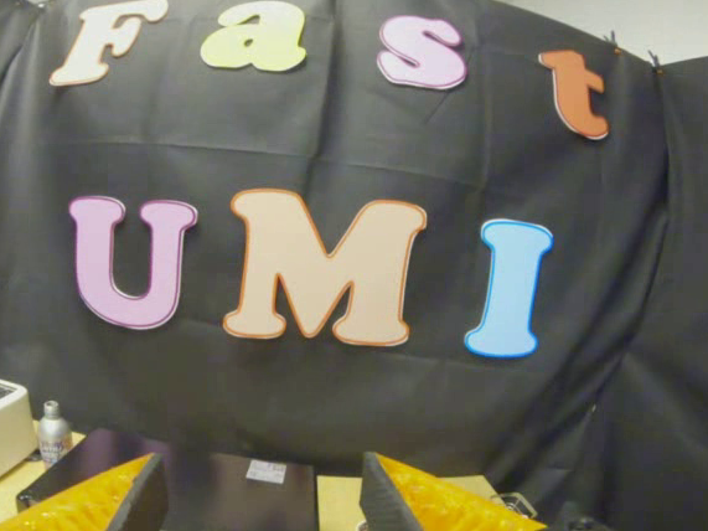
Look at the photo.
Query: Work out whether the surface at column 587, row 380 or the surface at column 91, row 140 is the more distant one. Answer in a sentence.
Result: That would be the surface at column 587, row 380.
Query: Give the pixel coordinates of a small metal bottle.
Result: column 52, row 431
Query: How far away from the viewer does the surface at column 3, row 352 sit, in cm? Tell me briefly.
Result: About 69.6 centimeters.
